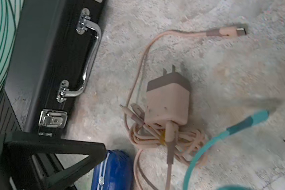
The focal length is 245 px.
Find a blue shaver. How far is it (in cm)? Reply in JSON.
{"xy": [110, 181], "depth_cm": 28.7}
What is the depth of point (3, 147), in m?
0.19
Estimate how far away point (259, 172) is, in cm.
19.7
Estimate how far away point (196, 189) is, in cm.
23.8
